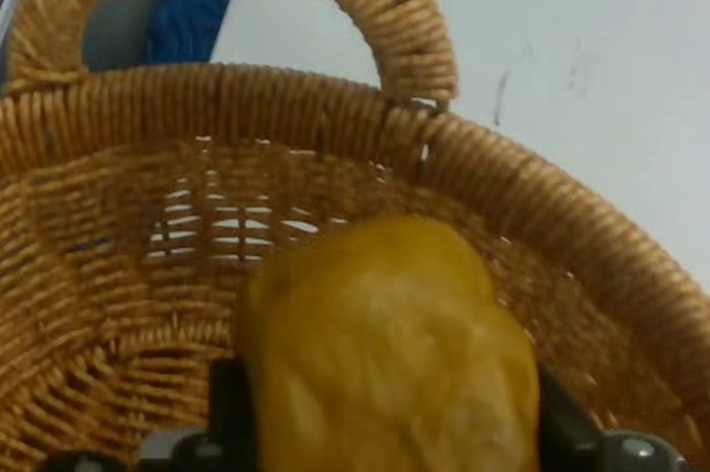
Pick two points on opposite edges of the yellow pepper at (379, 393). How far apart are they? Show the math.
Actual span: about 4.2 cm
Opposite edges: (253, 397), (538, 388)
Apparent span = sqrt((538 - 253)^2 + (397 - 388)^2) = 285 px
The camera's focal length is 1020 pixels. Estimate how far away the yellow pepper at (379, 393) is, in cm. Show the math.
Distance = focal length * actual span / apparent span = 1020 * 4.2 / 285 = 15.0 cm
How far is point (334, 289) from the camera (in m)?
0.156
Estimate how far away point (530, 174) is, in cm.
22.3
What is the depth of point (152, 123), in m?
0.260
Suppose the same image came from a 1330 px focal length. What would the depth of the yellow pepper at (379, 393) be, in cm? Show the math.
Distance = focal length * actual span / apparent span = 1330 * 4.2 / 285 = 19.6 cm
